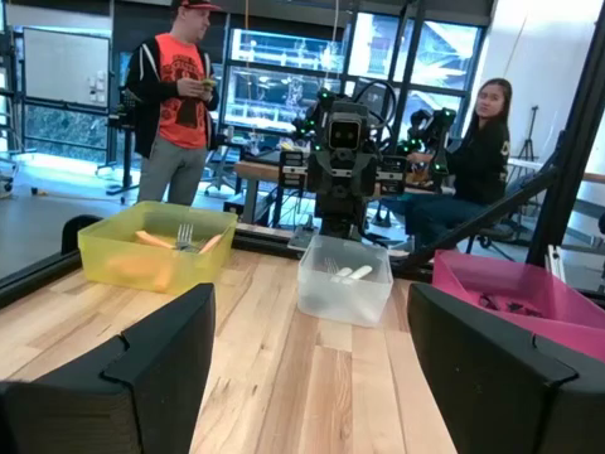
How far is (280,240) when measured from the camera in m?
0.822

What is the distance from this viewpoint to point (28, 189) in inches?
154.23

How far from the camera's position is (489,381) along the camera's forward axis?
0.075 m

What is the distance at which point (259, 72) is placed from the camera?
4.212 meters

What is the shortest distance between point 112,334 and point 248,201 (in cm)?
172.6

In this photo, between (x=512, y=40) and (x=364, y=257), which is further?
(x=512, y=40)

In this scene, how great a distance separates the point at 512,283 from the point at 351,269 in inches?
11.39

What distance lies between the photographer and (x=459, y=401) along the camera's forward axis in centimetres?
8.5

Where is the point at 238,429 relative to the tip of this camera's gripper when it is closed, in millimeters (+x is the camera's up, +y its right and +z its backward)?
(-149, -56, -225)

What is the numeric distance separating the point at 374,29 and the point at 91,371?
4734mm

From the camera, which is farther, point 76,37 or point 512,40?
point 76,37

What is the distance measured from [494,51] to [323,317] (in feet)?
14.478

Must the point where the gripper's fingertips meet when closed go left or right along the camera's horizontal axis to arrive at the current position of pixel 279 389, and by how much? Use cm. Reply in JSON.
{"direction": "left", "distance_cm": 2.6}

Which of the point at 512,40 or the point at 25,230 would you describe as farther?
the point at 512,40

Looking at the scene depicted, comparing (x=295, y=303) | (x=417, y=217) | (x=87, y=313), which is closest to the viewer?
(x=87, y=313)

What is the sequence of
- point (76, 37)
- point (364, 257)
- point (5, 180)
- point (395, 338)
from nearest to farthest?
1. point (395, 338)
2. point (364, 257)
3. point (5, 180)
4. point (76, 37)

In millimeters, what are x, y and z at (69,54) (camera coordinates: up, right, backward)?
(1935, -2615, -4404)

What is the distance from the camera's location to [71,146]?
15.032 ft

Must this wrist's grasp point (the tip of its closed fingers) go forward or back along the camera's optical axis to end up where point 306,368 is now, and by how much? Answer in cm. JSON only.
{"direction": "forward", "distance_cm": 32.5}

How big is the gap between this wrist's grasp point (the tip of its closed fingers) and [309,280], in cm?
44.1

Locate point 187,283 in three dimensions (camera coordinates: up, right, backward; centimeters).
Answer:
(-7.6, -15.8, -54.7)

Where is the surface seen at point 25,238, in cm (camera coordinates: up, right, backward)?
(-8.6, -198.2, -277.6)

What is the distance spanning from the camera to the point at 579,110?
68.5 centimetres

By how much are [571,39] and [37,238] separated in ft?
15.163

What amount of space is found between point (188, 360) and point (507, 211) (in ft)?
2.469

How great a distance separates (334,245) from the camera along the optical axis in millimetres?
712

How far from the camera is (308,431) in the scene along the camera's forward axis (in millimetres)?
346
